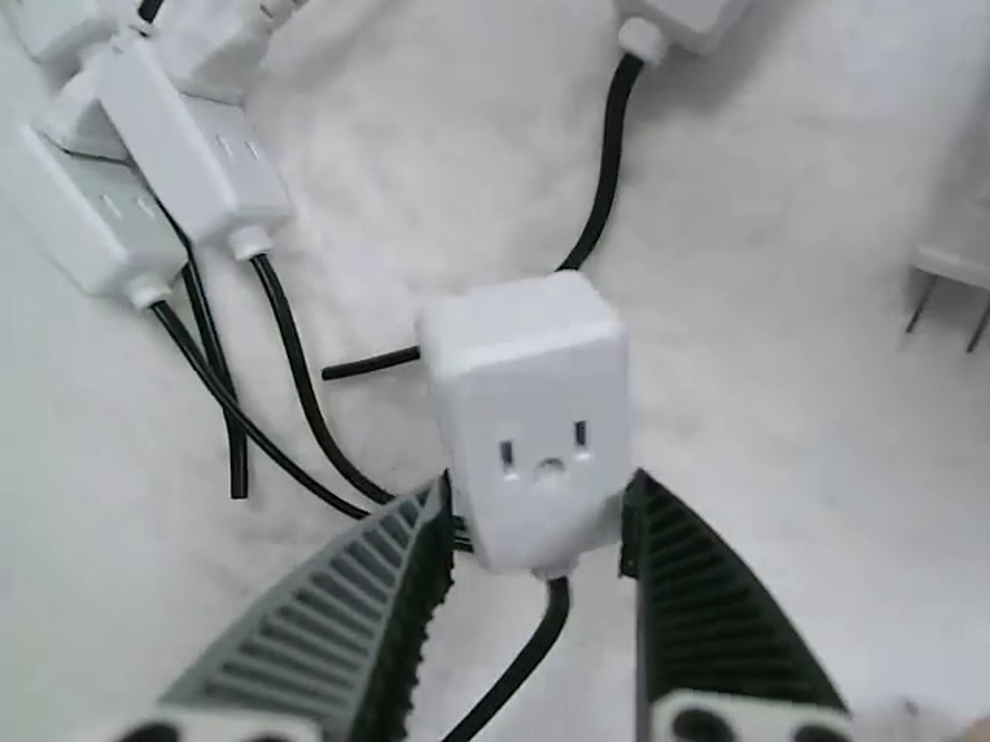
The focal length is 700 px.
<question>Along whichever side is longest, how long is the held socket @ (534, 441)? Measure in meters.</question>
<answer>0.05 m</answer>
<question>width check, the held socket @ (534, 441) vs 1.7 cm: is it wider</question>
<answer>Yes</answer>
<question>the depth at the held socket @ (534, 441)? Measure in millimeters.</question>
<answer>117 mm</answer>
